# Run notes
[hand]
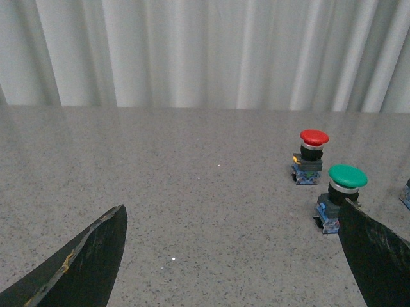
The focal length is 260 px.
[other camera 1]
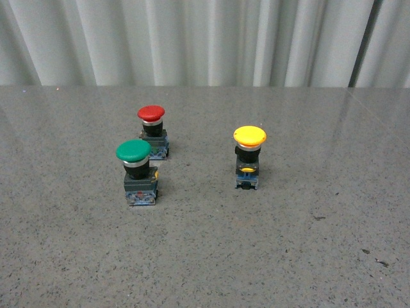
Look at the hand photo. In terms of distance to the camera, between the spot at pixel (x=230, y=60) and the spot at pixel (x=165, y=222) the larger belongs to the spot at pixel (x=230, y=60).
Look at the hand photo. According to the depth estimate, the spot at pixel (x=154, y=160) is 44 cm from the camera.
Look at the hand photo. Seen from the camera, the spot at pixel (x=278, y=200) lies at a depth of 35 cm.
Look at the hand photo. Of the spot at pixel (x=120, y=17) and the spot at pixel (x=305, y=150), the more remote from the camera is the spot at pixel (x=120, y=17).
